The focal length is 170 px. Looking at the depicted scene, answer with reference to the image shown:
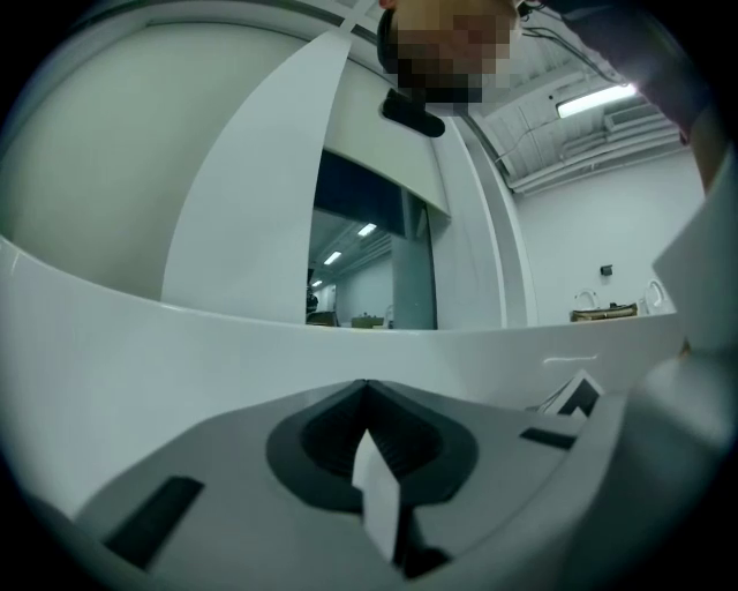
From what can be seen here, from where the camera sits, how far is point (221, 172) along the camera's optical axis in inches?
7.07

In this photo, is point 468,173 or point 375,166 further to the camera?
point 468,173

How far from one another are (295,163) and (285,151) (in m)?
0.032

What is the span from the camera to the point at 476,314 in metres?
0.781

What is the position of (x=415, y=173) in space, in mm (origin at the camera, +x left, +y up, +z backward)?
(-242, 602, -749)

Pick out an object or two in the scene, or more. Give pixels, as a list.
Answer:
- tub wall (163, 368)

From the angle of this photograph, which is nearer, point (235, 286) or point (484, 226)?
point (235, 286)

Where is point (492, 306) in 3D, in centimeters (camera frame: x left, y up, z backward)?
(-60.4, -5.8, -72.8)

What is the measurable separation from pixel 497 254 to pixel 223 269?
1.040 metres

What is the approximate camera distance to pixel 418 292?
3.477ft

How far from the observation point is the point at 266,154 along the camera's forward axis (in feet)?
0.723

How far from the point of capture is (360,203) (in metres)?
0.932

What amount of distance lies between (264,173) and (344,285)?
4.955 metres

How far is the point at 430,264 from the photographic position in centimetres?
100.0

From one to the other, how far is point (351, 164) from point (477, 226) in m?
0.801

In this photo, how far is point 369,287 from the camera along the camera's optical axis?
459.1 centimetres

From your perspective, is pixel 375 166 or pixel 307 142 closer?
pixel 307 142

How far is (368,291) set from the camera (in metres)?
4.616
